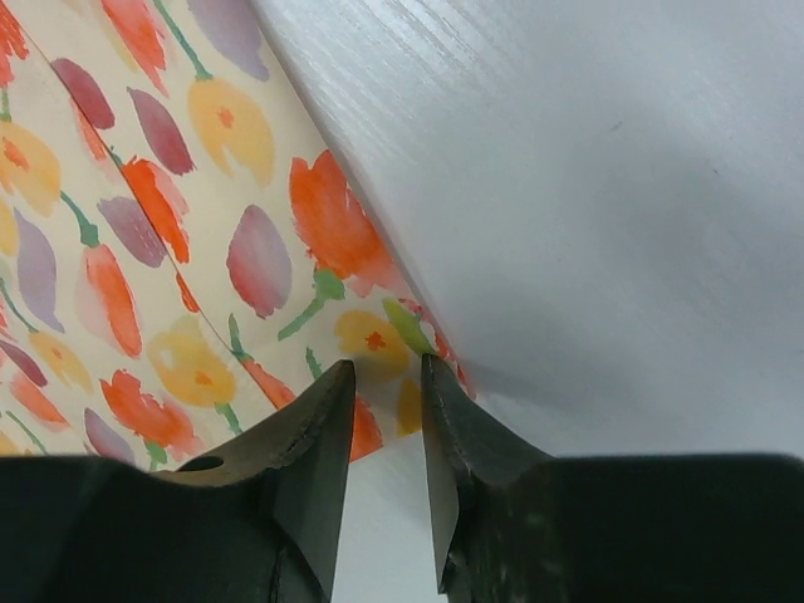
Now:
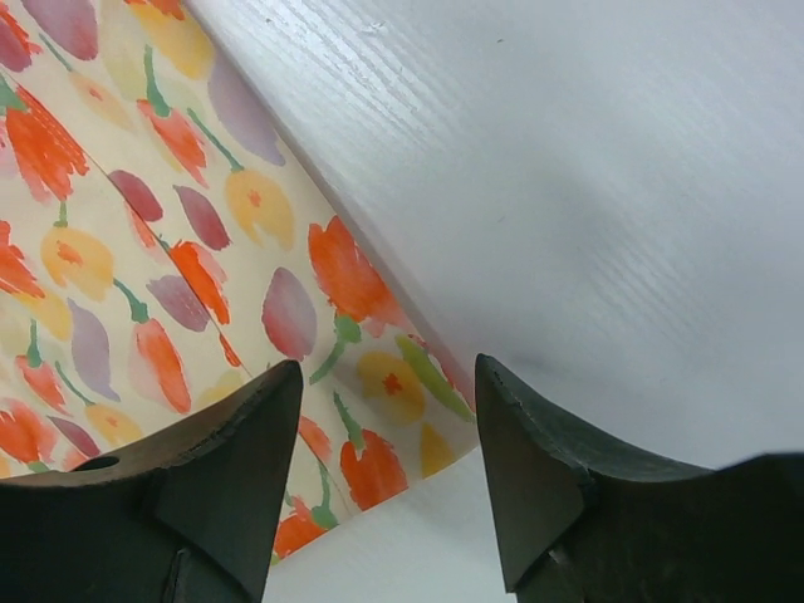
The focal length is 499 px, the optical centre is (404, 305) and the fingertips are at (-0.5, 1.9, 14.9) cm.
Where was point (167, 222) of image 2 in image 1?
[120, 133]
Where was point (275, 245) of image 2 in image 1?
[248, 178]
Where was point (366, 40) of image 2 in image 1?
out of view
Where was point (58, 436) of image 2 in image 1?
[5, 359]
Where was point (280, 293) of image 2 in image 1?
[250, 235]
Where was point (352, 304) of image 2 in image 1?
[336, 258]
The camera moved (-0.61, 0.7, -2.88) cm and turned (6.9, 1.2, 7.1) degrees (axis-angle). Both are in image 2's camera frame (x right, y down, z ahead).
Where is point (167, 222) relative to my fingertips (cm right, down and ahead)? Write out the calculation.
Match in image 1: (120, 133)
Lens distortion: small
With the camera's turn undone = (120, 133) rotated by (-6.9, -1.2, -7.1) degrees = (99, 232)
Parallax in x = 99 - 167 = -68 px
Pixels from centre = 99 - 404 = -305 px
Depth = (focal length * move right - pixels from centre * move ahead) / parallax = (499 * (-0.61) - (-305) * (-2.88)) / (-68) = (-304.39 - 878.4) / (-68) = -1182.79 / (-68) = 17.4 cm
Right of the camera = (x - centre x) * depth / focal length = (167 - 404) * 17.4 / 499 = -8.3 cm
Down from the camera = (y - centre y) * depth / focal length = (222 - 305) * 17.4 / 499 = -2.9 cm
From the fingertips = (right, down, depth) - fingertips = (-8.3, -2.9, 17.4) - (-0.5, 1.9, 14.9) = (-7.8, -4.8, 2.5) cm
Between the fingers? no
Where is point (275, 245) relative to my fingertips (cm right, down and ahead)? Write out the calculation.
Match in image 1: (248, 178)
Lens distortion: small
With the camera's turn undone = (248, 178) rotated by (-6.9, -1.2, -7.1) degrees = (229, 260)
Parallax in x = 229 - 275 = -46 px
Pixels from centre = 229 - 404 = -175 px
Depth = (focal length * move right - pixels from centre * move ahead) / parallax = (499 * (-0.61) - (-175) * (-2.88)) / (-46) = (-304.39 - 504) / (-46) = -808.39 / (-46) = 17.6 cm
Right of the camera = (x - centre x) * depth / focal length = (275 - 404) * 17.6 / 499 = -4.5 cm
Down from the camera = (y - centre y) * depth / focal length = (245 - 305) * 17.6 / 499 = -2.1 cm
From the fingertips = (right, down, depth) - fingertips = (-4.5, -2.1, 17.6) - (-0.5, 1.9, 14.9) = (-4.0, -4.0, 2.7) cm
Between the fingers? no
